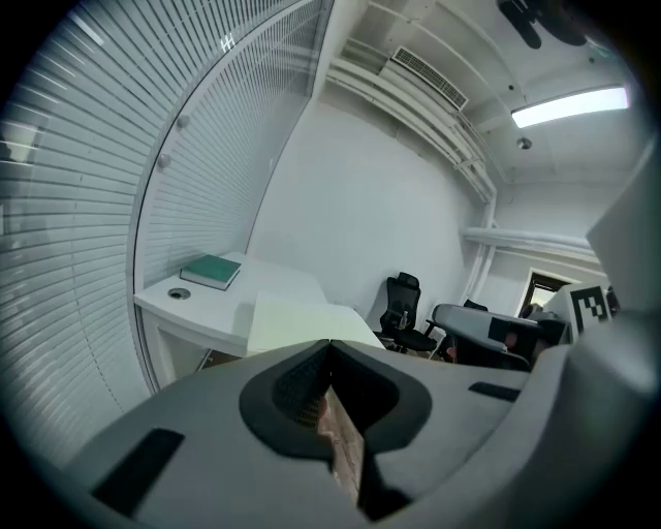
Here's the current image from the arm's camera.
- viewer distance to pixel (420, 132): 1.43 m
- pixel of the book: (211, 270)
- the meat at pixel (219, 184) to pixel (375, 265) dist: can't see any meat
